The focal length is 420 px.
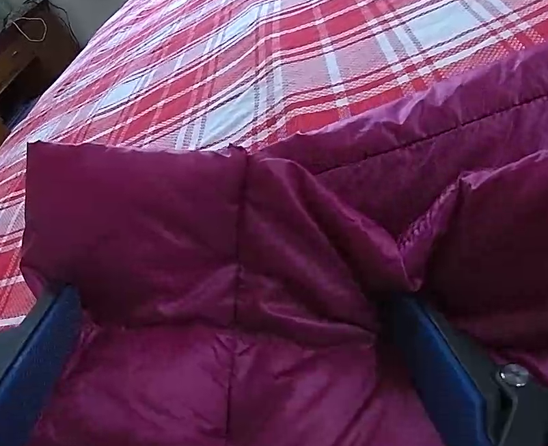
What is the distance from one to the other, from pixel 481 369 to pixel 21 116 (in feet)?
6.589

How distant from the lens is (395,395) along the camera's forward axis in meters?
0.093

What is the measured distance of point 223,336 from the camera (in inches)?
4.12

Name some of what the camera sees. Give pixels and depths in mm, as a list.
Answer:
- red plaid bed [366, 7]: 291 mm

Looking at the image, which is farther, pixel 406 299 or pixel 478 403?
pixel 406 299

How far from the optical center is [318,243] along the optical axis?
4.01 inches

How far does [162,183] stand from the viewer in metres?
0.099

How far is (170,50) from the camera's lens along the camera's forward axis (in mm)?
457

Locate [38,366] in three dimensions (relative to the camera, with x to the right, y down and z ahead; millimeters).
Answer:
(-53, 35, 82)

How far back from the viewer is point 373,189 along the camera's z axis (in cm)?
10.3

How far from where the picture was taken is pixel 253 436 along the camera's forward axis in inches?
3.57

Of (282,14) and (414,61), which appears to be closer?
(414,61)

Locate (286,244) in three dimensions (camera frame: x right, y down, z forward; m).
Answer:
(0.003, 0.005, 0.102)

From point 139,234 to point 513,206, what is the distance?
3.56 inches

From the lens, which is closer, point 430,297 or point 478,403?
point 478,403

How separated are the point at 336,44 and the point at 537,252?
8.99 inches

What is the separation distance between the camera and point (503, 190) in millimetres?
86

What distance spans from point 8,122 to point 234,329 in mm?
1972
